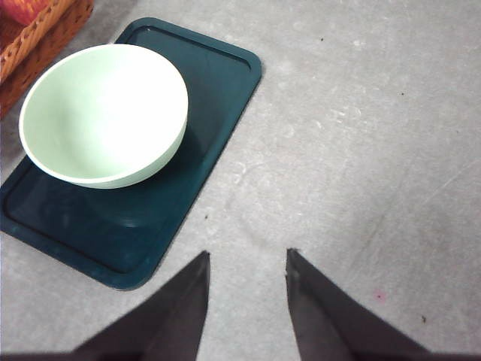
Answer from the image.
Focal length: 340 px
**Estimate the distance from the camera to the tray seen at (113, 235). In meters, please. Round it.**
about 0.30 m

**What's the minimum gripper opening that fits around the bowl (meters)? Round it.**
about 0.13 m

